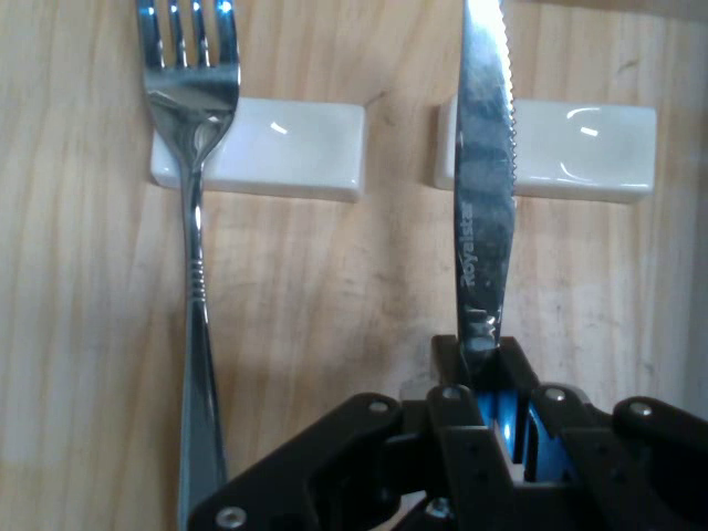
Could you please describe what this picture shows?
A black gripper is at a table knife beside a fork, with two glossy white rectangular rests on a light wooden surface.
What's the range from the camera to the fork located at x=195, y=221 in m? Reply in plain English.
0.233m from the camera.
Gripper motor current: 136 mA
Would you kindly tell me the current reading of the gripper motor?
136 mA
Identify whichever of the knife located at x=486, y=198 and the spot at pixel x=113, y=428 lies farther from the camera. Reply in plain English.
the spot at pixel x=113, y=428
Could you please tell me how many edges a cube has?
Twelve edges
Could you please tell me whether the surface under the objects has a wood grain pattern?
Yes, it has a wood grain pattern.
